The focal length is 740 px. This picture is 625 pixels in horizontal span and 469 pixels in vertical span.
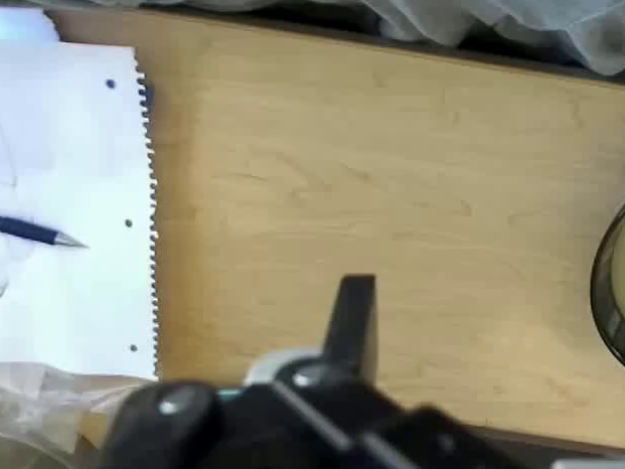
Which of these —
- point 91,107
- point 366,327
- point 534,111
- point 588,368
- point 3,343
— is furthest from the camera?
point 3,343

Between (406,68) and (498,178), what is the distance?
10.0 centimetres

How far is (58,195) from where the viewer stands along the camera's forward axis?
0.552 metres

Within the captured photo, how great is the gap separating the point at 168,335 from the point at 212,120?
19.6 cm

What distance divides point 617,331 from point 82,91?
399 millimetres

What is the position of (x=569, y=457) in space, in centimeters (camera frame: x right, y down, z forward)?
(22.0, 19.2, 61.2)

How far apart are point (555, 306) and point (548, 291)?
0.015 meters

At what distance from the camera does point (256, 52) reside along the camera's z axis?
1.619 ft

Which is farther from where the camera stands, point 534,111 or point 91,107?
point 91,107

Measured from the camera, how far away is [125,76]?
50.0 cm

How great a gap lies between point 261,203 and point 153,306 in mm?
117

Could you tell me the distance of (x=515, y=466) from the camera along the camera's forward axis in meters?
0.086

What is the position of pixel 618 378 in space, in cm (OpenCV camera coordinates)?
(24.5, 11.7, 56.4)

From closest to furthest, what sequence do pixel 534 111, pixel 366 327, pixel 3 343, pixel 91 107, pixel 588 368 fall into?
1. pixel 366 327
2. pixel 534 111
3. pixel 91 107
4. pixel 588 368
5. pixel 3 343

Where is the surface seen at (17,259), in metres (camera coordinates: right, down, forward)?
(-0.210, 0.018, 0.581)

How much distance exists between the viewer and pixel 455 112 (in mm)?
484

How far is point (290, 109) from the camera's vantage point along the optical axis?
50.8 cm

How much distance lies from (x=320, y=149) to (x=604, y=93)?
0.196m

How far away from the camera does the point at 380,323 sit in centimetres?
58.2

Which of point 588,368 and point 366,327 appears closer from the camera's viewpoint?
point 366,327

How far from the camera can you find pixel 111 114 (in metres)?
0.514

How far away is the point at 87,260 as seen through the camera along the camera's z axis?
571 mm
